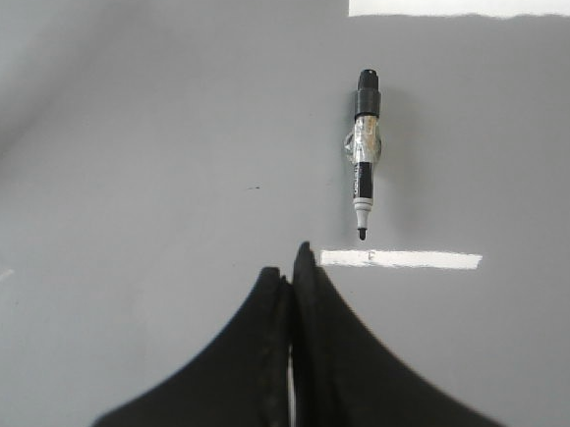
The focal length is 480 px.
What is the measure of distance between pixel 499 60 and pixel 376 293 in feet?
0.730

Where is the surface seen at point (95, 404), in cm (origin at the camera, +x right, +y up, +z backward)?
(-13.5, -13.6, -35.6)

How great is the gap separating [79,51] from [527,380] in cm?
43.2

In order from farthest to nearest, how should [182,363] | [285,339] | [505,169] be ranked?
[505,169] > [182,363] > [285,339]

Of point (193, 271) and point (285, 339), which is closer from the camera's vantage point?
point (285, 339)

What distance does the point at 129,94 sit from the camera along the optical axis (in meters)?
0.392

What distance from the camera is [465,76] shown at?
39.9 cm

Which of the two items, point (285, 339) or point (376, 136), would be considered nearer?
point (285, 339)

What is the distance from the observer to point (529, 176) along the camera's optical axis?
0.384 meters

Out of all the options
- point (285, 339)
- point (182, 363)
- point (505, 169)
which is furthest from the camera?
point (505, 169)

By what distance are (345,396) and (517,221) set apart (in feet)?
1.169

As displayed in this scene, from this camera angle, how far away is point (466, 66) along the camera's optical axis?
400 mm

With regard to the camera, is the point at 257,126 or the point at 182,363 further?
the point at 257,126

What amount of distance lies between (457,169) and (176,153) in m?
0.226

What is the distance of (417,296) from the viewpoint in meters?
0.369

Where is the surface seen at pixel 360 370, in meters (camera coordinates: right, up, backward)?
(0.012, -0.024, -0.075)

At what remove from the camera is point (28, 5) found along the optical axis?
402mm

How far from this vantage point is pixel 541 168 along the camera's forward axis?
385 mm

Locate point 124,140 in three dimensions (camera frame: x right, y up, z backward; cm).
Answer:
(-12.8, 5.8, -38.6)

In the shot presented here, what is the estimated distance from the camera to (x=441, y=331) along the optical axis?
365 mm

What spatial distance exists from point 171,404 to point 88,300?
13.13 inches

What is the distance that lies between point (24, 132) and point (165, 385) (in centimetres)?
37.8

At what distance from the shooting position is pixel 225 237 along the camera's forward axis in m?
0.375
